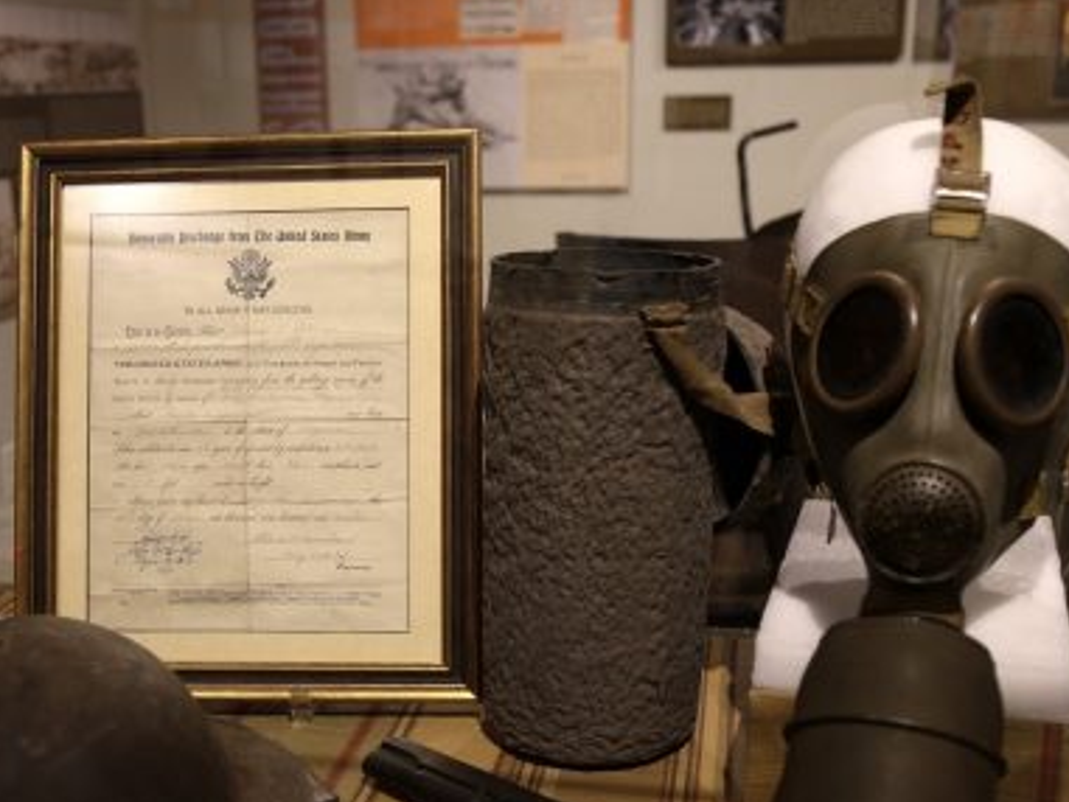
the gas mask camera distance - 92 cm
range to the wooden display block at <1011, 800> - 97 cm
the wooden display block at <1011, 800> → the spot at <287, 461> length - 46 cm
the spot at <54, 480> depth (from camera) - 115 cm
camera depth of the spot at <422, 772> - 104 cm
